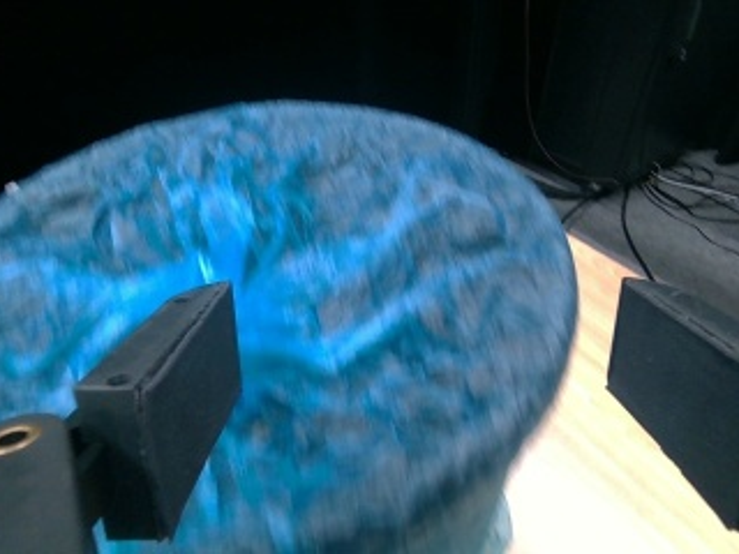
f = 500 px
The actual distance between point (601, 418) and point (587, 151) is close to 147.3 cm.
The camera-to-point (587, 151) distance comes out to 168.7 cm.
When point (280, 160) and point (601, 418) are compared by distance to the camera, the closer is point (280, 160).
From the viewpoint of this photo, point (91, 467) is 6.2 cm away.
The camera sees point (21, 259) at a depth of 21.0 cm.
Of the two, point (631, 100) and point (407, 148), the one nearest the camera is point (407, 148).
